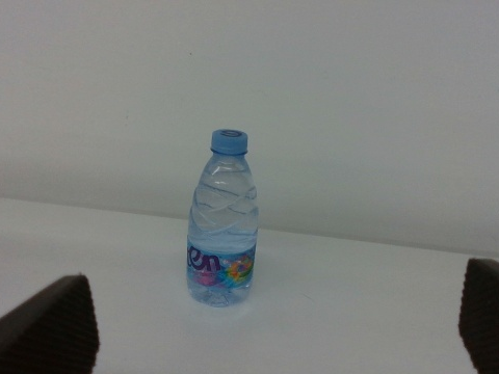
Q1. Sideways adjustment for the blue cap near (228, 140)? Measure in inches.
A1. 1.3 to the left

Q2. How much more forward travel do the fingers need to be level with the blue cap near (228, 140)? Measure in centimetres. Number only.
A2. 28.3

